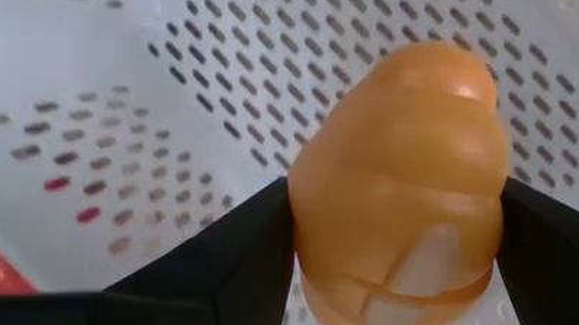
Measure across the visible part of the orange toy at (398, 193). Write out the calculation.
Physical size ≈ 4.1 cm
Opposite edges: (291, 207), (504, 181)
Size in pixels = √((504 - 291)² + (207 - 181)²) = 215 px
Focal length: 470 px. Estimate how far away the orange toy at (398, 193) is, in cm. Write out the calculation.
Depth = focal length · physical size / size in pixels = 470 · 4.1 / 215 = 9.0 cm
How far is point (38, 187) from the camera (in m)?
0.112
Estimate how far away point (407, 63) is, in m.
0.099
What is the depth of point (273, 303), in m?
0.084
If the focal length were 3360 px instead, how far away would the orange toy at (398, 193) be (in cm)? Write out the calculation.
Depth = focal length · physical size / size in pixels = 3360 · 4.1 / 215 = 64.1 cm
